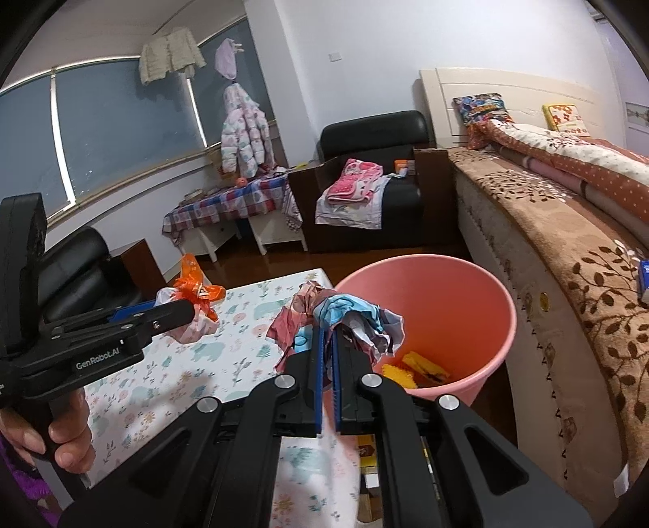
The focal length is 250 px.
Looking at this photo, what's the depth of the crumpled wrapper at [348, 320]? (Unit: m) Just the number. 0.122
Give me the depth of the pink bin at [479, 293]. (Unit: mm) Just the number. 275
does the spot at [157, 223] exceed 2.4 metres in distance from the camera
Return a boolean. False
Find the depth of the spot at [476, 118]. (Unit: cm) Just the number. 119.5
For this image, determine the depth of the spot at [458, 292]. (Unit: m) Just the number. 0.308
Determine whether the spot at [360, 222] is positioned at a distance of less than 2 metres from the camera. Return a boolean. True
